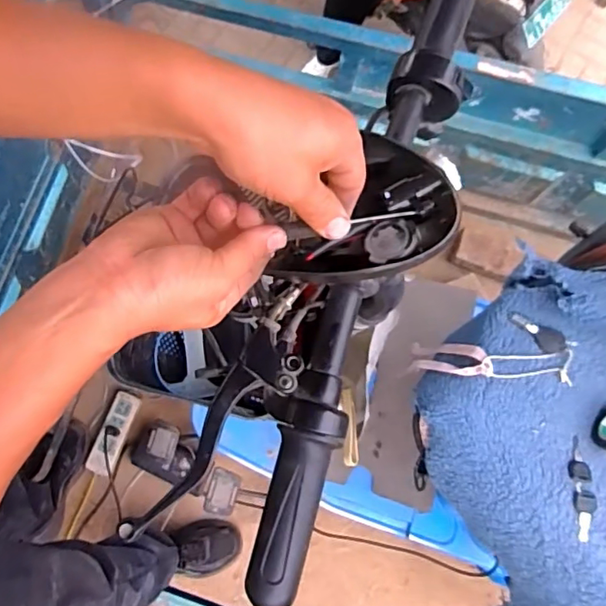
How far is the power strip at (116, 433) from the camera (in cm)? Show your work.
Edge pixels: (129, 392), (96, 475)
Actual size ≈ 20.6 cm
Size in pixels = √((129 - 96)² + (475 - 392)²) = 89 px
Focal length ≈ 550 px
Distance = focal length · actual size / size in pixels = 550 · 20.6 / 89 = 127.3 cm
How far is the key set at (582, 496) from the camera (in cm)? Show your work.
Edge pixels: (573, 438), (589, 538)
Actual size ≈ 12.6 cm
Size in pixels = √((589 - 573)² + (538 - 438)²) = 101 px
Distance = focal length · actual size / size in pixels = 550 · 12.6 / 101 = 68.6 cm
